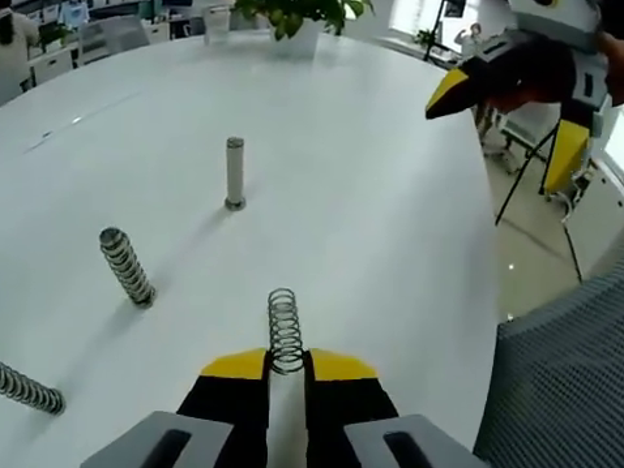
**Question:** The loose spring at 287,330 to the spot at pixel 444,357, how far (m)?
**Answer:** The estimated distance from the spot at pixel 444,357 to the loose spring at 287,330 is 0.103 metres.

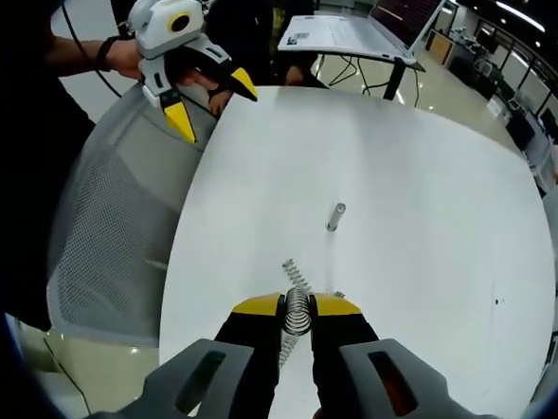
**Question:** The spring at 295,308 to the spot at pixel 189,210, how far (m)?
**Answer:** The estimated distance from the spot at pixel 189,210 to the spring at 295,308 is 0.243 metres.

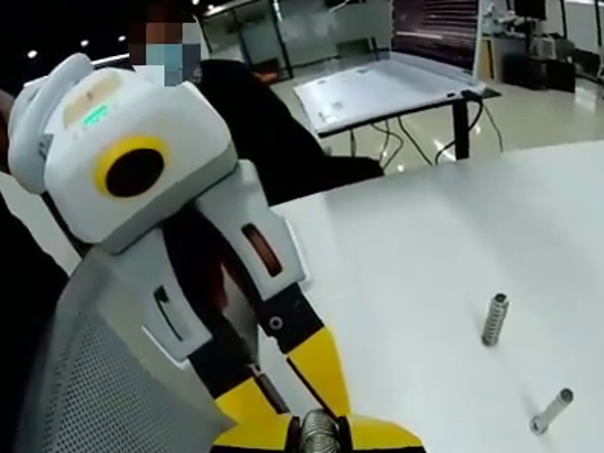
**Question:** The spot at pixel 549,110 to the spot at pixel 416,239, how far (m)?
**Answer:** The estimated distance from the spot at pixel 416,239 to the spot at pixel 549,110 is 3.844 metres.

